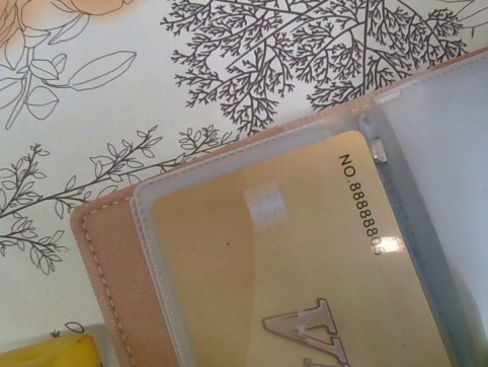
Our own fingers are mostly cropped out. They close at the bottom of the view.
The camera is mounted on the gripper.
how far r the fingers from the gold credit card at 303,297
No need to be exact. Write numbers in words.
Thirteen millimetres.
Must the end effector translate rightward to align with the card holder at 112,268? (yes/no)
No.
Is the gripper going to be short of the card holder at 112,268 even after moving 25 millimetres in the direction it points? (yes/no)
No.
